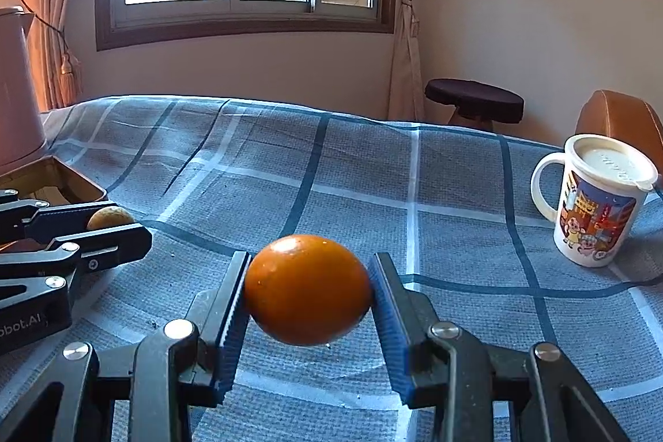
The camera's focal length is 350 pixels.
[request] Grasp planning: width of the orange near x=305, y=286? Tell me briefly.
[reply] The estimated width of the orange near x=305, y=286 is 0.034 metres.
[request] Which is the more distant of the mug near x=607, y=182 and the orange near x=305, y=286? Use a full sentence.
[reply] Of the mug near x=607, y=182 and the orange near x=305, y=286, the one with the larger depth is the mug.
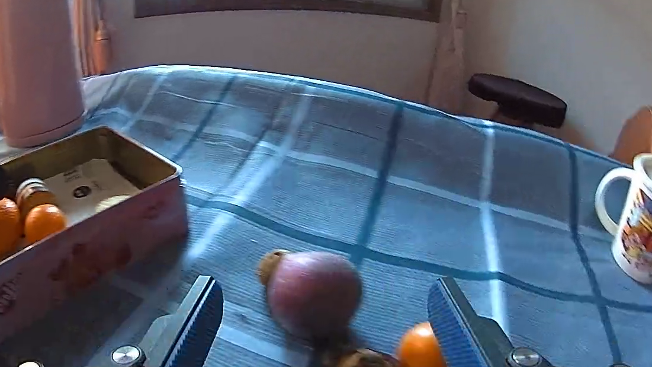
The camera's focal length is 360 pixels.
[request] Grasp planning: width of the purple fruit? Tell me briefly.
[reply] The estimated width of the purple fruit is 0.049 metres.
